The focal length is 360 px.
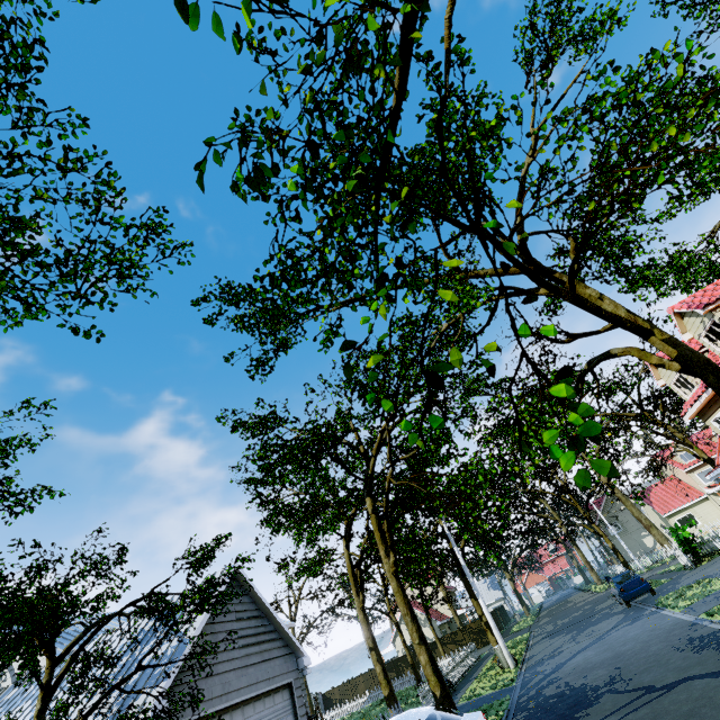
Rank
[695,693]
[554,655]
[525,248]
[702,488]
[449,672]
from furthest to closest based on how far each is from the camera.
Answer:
[702,488], [449,672], [554,655], [525,248], [695,693]

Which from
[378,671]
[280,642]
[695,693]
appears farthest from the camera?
[378,671]

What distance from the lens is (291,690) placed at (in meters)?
12.4

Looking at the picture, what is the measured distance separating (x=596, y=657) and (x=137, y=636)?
16.2 metres

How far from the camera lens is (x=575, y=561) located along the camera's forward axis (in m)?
58.1

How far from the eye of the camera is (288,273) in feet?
19.1

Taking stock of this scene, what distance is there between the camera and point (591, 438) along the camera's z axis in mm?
1973

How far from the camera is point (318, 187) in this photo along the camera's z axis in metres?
3.03

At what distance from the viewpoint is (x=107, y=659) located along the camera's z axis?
31.1 feet

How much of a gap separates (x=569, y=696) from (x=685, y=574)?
683 inches

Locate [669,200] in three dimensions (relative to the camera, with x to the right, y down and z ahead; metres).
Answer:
(7.07, -3.63, 8.21)

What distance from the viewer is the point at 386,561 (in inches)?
559

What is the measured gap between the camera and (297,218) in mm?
6047

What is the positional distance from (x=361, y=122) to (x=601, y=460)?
20.9 ft

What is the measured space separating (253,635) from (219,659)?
1755 mm

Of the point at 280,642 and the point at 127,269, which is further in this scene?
the point at 280,642

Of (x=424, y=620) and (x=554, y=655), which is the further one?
(x=424, y=620)

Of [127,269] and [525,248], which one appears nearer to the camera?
[127,269]

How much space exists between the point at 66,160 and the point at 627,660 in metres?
19.5

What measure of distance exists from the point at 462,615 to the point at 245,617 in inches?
2026

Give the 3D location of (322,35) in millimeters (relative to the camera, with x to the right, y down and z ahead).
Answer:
(-330, -2842, 3152)

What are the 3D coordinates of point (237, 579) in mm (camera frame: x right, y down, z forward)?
(-4355, 7847, 12844)

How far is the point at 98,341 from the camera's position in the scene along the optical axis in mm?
6891
